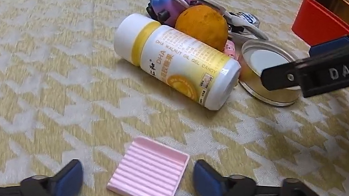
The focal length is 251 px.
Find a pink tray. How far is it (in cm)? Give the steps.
Location: (149, 177)
Opposite edges: (120, 160), (178, 186)
Size in pixels = sqrt((178 - 120)^2 + (186 - 160)^2) = 64 px
Real size ≈ 4.3 cm
Depth = focal length * real size / size in pixels = 251 * 4.3 / 64 = 16.9 cm
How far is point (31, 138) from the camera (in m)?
0.177
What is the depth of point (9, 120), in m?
0.186
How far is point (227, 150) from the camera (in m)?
0.181
